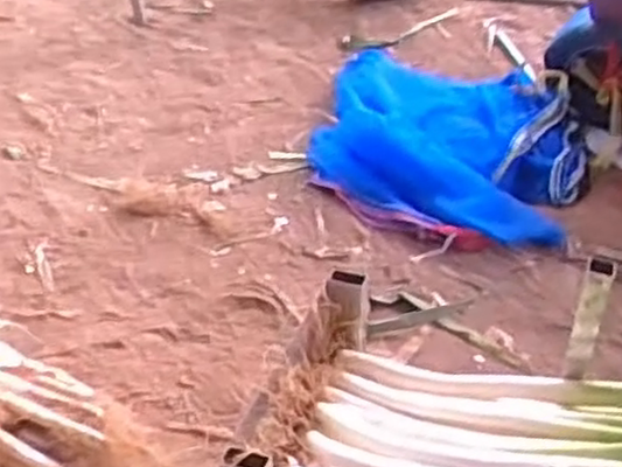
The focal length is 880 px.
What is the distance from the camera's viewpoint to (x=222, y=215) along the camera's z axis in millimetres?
1477

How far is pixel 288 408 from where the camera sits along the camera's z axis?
31.24 inches

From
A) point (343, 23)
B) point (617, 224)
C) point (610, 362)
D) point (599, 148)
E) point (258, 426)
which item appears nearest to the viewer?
point (258, 426)

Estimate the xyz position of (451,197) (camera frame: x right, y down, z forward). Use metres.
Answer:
(0.229, -0.058, 1.430)

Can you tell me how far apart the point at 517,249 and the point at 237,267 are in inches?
17.19

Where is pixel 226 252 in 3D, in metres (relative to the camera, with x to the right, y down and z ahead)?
(-0.134, 0.031, 1.412)

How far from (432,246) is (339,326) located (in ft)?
1.745

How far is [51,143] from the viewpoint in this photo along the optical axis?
5.508ft

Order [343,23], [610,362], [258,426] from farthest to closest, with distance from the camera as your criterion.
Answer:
1. [343,23]
2. [610,362]
3. [258,426]

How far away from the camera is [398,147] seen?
1506mm

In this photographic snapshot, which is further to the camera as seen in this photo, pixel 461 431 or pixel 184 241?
pixel 184 241

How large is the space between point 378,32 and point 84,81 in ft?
2.163

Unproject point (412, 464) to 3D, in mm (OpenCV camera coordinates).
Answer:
(87, 198, 752)

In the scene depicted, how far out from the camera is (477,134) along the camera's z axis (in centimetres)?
154.8

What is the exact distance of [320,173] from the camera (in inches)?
61.51

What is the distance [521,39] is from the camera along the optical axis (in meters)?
1.855

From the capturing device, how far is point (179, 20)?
6.880 ft

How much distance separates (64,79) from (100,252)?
594 millimetres

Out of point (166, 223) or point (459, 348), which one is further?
point (166, 223)

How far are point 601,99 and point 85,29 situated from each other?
1194 mm

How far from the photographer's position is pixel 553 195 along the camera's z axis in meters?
1.412

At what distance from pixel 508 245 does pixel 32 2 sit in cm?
142.4

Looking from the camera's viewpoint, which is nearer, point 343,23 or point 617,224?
point 617,224
